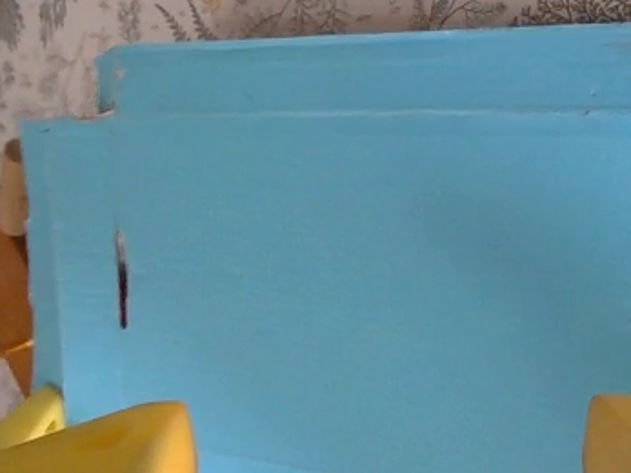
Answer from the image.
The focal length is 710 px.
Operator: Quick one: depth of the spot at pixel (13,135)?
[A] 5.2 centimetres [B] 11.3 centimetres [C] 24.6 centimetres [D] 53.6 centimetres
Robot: [D]
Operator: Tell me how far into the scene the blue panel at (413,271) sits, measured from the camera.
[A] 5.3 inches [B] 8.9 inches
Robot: [B]
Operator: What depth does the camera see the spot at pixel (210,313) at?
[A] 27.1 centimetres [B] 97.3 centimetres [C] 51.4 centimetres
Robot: [A]
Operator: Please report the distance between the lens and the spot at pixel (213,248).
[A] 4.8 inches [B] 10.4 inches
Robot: [B]
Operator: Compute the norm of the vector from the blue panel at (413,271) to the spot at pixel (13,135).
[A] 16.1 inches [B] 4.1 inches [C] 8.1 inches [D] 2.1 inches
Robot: [A]
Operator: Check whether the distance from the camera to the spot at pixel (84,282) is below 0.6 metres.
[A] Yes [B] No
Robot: [A]
